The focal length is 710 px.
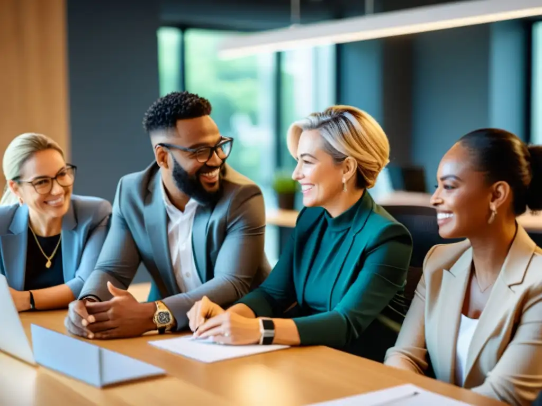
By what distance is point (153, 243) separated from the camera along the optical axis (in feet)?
8.23

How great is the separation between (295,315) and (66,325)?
0.73 meters

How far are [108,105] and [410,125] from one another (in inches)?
140

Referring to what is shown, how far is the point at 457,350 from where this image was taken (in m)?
1.81

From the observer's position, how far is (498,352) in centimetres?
169

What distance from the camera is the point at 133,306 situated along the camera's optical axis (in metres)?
2.04

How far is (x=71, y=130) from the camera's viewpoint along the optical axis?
548cm

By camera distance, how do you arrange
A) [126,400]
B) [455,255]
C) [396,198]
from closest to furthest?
[126,400] < [455,255] < [396,198]

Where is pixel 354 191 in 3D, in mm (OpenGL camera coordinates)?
(260, 37, -2227)

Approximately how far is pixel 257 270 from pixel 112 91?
3563 millimetres

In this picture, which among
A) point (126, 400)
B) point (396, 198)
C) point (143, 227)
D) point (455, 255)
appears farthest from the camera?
point (396, 198)

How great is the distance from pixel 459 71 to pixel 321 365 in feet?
20.0

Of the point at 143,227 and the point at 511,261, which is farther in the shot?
the point at 143,227

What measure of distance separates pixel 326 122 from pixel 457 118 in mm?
5417

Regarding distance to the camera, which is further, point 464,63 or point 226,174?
point 464,63

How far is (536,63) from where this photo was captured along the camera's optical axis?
7.07m

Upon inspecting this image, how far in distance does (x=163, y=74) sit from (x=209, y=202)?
458 centimetres

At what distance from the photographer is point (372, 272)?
204 cm

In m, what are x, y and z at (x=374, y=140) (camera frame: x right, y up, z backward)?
(0.32, 0.19, -2.21)

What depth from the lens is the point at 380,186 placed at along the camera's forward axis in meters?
7.72

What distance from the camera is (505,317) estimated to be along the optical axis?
5.52 feet

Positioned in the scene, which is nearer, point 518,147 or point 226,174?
point 518,147

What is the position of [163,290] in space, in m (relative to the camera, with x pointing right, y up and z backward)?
(-0.39, -0.32, -2.62)
